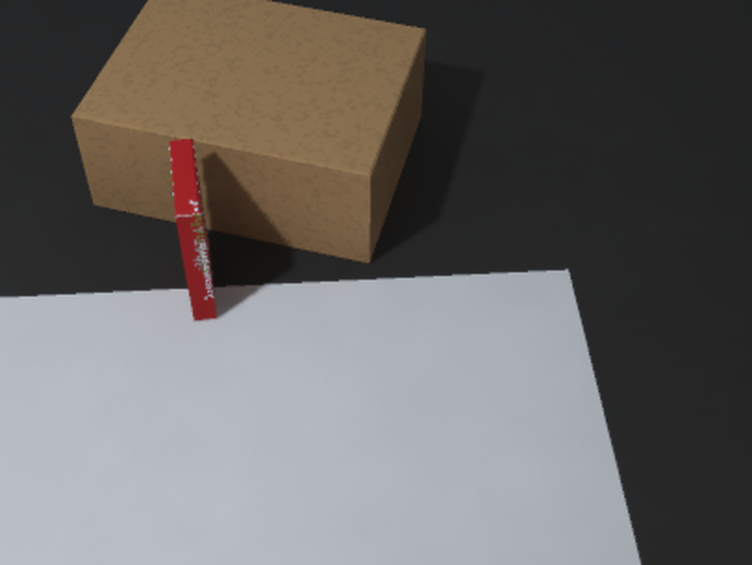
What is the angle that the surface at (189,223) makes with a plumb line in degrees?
2

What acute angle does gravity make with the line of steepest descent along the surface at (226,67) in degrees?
90

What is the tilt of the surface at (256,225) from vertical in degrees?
0

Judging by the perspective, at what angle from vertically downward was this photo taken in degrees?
39

